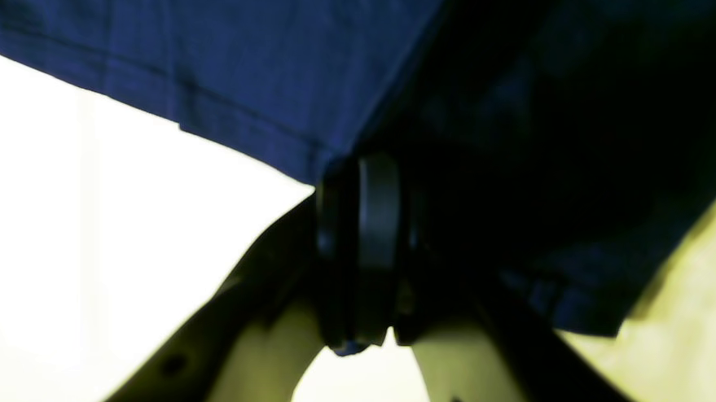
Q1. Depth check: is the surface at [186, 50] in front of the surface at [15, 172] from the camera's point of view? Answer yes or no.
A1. Yes

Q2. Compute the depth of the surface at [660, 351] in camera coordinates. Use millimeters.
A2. Looks like 178 mm.

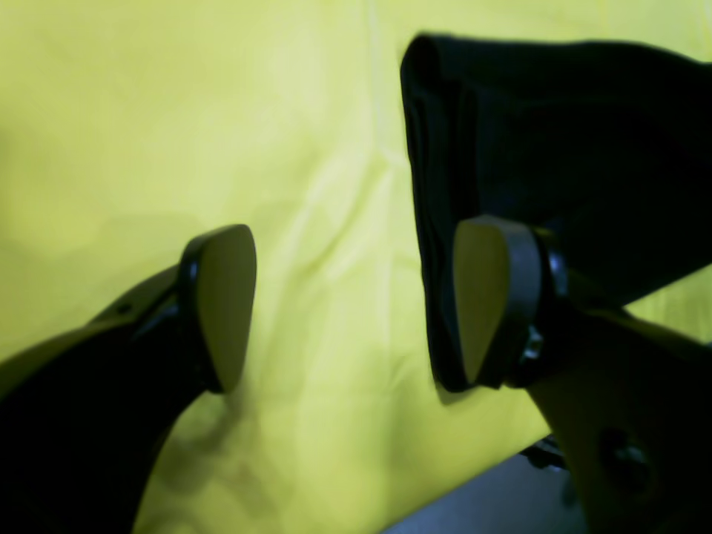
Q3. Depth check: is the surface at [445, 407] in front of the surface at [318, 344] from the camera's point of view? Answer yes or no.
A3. No

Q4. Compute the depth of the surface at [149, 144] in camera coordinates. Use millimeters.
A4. Looks like 150 mm.

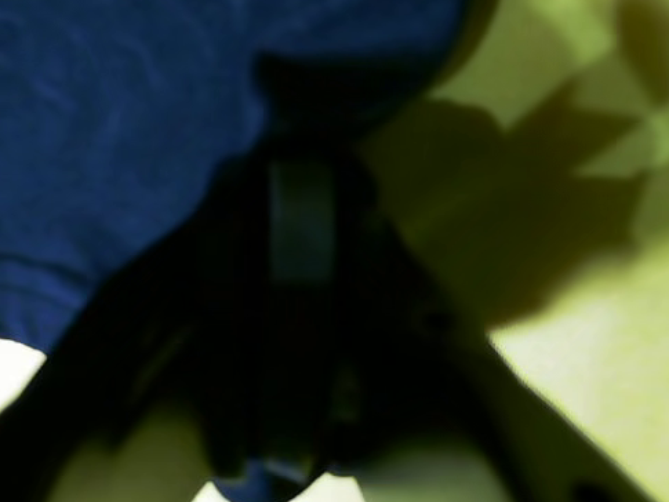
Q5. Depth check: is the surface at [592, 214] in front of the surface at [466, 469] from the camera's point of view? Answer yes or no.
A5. No

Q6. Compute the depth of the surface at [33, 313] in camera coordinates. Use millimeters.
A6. Looks like 155 mm.

